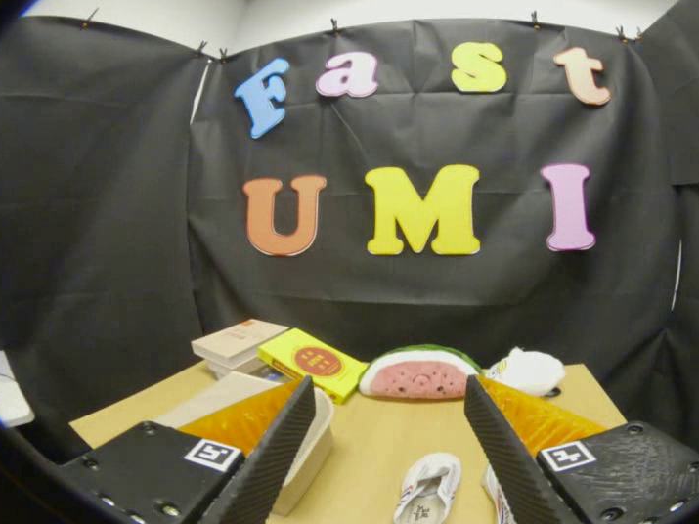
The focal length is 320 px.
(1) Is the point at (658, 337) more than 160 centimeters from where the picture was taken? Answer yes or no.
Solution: no
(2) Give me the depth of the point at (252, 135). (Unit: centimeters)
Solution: 113.8 centimeters
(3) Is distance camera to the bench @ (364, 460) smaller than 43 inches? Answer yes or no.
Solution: yes
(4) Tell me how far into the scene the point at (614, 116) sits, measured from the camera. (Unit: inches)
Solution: 25.7 inches
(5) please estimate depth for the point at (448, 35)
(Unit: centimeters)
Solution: 82.5 centimeters
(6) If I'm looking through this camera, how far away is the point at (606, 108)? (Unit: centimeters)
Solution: 66.3 centimeters
